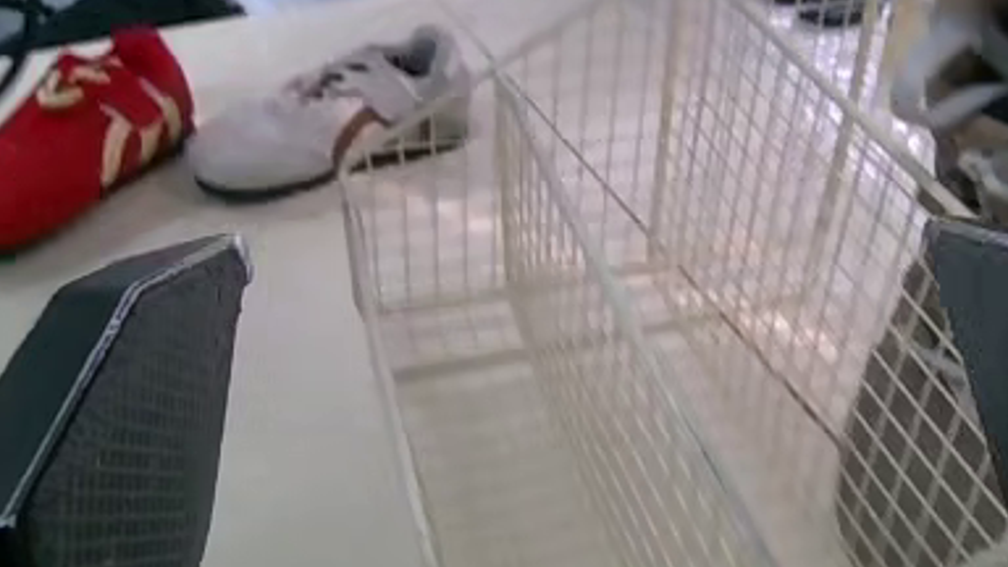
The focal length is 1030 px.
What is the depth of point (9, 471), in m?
0.061
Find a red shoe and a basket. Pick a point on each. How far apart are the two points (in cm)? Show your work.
Red shoe: at (108, 116), depth ≈ 54.4 cm
Basket: at (767, 460), depth ≈ 41.2 cm
Offset across the image ≈ 35.6 cm
Depth offset = 54.4 − 41.2 = 13.2 cm
Straight-line distance = √(offset across the image² + depth offset²) = √(35.6² + 13.2²) = 38.0 cm
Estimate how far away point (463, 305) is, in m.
0.486
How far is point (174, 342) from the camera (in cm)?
8.2
